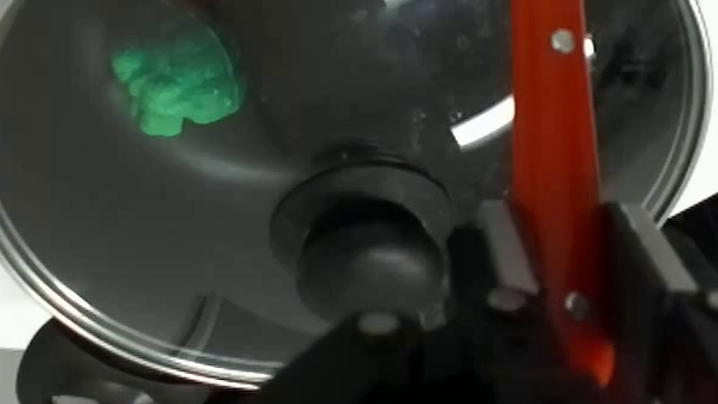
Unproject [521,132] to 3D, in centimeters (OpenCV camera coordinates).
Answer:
(3.2, -1.4, 17.1)

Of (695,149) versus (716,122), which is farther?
(716,122)

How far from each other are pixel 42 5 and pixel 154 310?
0.126m

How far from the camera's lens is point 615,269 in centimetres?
16.3

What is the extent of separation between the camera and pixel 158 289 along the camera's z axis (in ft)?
1.194

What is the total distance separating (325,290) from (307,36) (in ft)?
0.466

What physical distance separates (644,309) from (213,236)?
0.269 meters

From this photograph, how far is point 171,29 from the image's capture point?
1.126 feet

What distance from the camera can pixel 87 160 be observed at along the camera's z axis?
350 millimetres

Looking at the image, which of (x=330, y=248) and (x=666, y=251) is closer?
(x=666, y=251)

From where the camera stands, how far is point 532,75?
17.3 cm

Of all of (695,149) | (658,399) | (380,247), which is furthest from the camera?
(695,149)

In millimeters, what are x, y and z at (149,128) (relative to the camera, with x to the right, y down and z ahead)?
(-85, -31, 364)

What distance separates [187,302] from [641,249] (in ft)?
0.836

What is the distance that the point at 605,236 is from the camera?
167 mm

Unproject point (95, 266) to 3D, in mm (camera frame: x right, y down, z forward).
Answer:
(-100, 24, 343)

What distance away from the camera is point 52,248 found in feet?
1.066

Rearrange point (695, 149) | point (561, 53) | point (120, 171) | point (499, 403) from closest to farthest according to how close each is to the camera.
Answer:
point (499, 403) < point (561, 53) < point (695, 149) < point (120, 171)

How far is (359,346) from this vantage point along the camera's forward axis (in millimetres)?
116

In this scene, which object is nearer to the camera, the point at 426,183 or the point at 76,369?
the point at 426,183

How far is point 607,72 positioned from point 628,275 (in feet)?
0.559

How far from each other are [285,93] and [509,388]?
0.962 feet

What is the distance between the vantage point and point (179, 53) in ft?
1.133
